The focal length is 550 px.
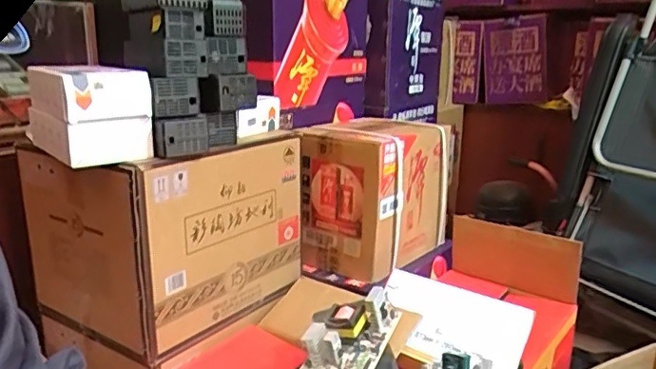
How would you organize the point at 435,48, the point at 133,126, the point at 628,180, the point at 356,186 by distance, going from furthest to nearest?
the point at 435,48, the point at 628,180, the point at 356,186, the point at 133,126

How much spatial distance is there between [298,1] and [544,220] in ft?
3.016

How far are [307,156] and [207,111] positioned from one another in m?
0.294

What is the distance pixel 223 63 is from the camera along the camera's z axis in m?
0.872

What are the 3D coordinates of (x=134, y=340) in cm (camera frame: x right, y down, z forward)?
(-30.0, 24.2, 85.4)

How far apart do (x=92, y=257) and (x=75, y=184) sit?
11.8cm

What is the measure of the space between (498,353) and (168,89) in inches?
25.20

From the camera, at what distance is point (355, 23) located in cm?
126.0

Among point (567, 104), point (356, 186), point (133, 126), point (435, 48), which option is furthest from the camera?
point (567, 104)

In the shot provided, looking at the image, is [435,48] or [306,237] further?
[435,48]

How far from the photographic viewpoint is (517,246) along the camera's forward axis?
1.145 m

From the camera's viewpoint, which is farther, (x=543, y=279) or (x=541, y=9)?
(x=541, y=9)

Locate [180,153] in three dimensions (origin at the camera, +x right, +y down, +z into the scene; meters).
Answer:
(-0.217, -0.045, 0.809)

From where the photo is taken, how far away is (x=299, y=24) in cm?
108.2

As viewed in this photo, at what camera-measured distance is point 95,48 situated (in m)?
1.097

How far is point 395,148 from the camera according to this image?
1.028 meters

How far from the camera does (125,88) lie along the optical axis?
763 millimetres

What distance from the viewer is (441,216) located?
4.126ft

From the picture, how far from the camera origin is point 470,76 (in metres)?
1.687

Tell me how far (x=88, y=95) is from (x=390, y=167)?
53.9cm

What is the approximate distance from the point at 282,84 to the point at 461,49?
75.2cm

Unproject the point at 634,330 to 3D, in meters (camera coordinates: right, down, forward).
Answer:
(0.735, 0.350, 1.319)
